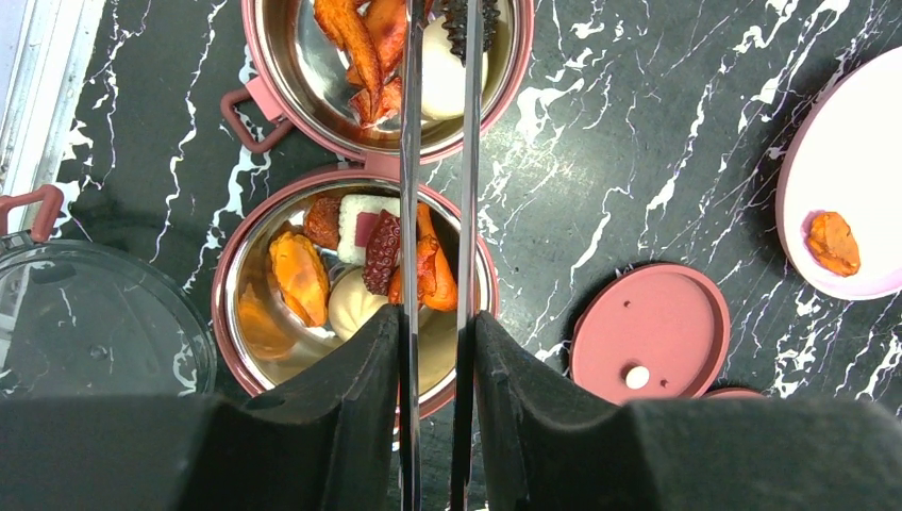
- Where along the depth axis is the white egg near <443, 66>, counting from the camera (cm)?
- Roughly 25.9 cm.
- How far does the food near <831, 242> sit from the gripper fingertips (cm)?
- Roughly 38.8 cm.
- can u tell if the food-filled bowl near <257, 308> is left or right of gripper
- Left.
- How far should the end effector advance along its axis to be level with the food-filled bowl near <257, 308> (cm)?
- Roughly 8.2 cm.
